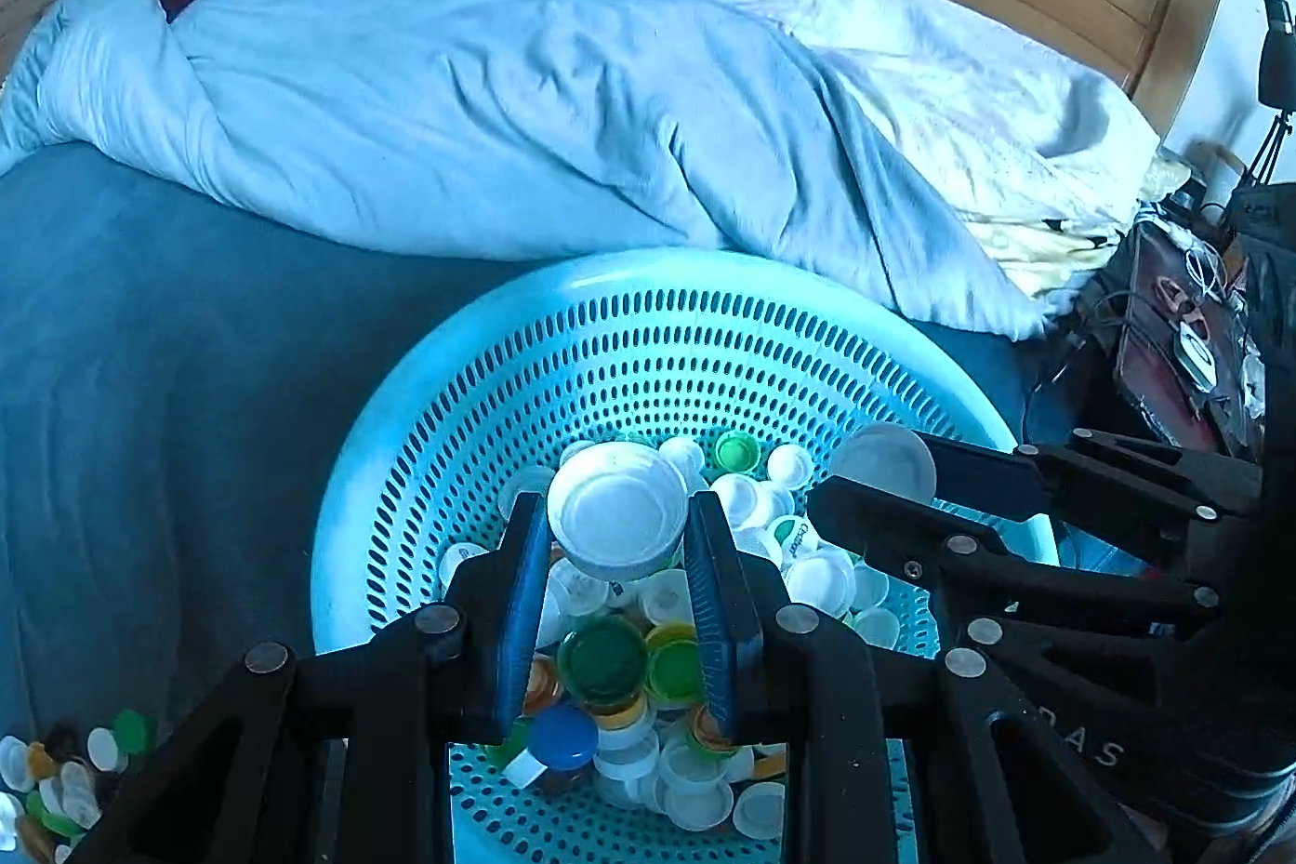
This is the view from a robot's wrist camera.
Quick one: depth of the white cap?
11.5 centimetres
gripper aperture needed for the white cap?
2.9 centimetres
Tell me the distance between the white cap at (618,509) and the turquoise basket at (517,371).
21.1 centimetres
